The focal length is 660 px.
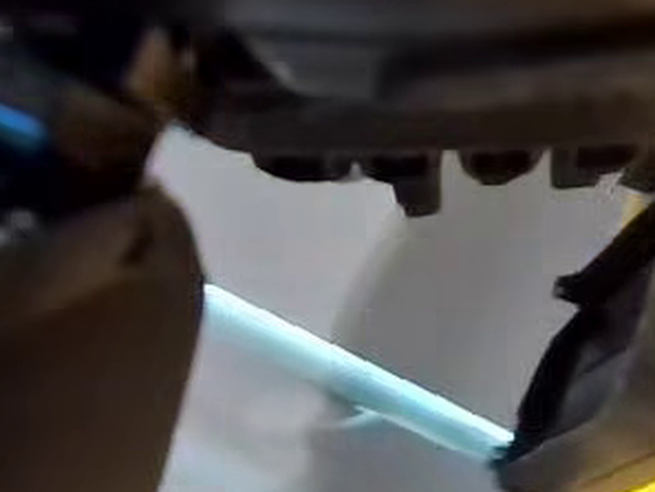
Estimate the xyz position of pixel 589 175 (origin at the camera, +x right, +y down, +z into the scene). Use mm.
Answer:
(38, -10, 94)

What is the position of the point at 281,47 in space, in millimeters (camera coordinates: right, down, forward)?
(-4, -16, 56)

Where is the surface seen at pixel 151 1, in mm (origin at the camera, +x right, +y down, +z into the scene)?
(-13, -18, 52)

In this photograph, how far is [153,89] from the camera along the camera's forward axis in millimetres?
61

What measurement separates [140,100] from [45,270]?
0.017m

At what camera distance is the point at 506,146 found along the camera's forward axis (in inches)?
2.92

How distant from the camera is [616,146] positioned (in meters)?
0.079

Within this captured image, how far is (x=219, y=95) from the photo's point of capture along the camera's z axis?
0.221 ft

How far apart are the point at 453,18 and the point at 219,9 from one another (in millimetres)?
17

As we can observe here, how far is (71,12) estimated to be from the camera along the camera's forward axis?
0.055 m

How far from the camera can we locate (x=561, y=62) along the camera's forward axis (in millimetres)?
54

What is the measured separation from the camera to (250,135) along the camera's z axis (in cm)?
7.2

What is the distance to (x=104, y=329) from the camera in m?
0.064

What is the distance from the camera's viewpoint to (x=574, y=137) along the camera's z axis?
0.072 meters
